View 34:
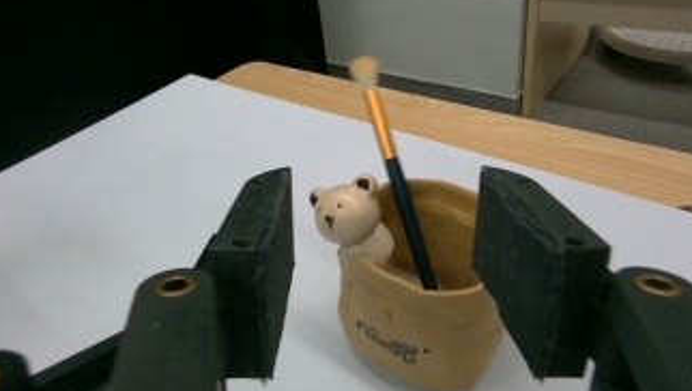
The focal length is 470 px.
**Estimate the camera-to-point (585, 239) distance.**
2.9 inches

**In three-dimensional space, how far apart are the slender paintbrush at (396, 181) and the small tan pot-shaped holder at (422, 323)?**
2.4 inches

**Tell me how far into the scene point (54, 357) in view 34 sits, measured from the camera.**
10.7 inches

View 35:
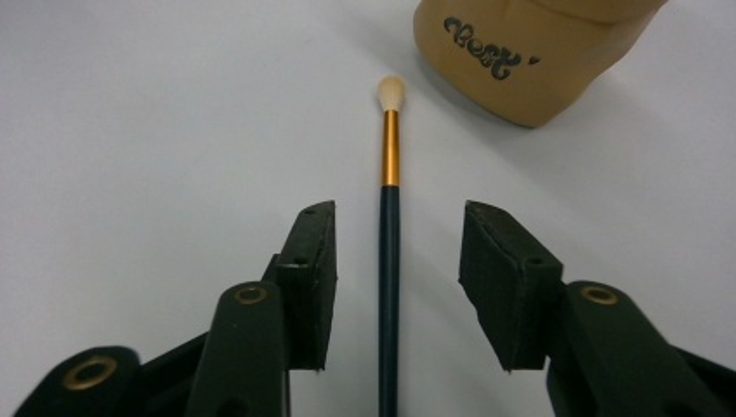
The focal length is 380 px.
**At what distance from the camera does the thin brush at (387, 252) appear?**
5.4 inches

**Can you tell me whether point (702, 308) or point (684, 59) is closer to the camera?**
point (702, 308)

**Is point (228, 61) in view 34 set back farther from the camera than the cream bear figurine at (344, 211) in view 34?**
yes

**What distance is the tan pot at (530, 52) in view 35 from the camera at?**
5.0 inches

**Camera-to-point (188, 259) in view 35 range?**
5.5 inches

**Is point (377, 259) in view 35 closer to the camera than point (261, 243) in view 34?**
no

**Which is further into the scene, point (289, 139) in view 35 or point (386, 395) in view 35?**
point (289, 139) in view 35

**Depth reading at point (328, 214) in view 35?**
3.7 inches

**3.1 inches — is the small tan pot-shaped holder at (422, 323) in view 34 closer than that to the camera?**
no

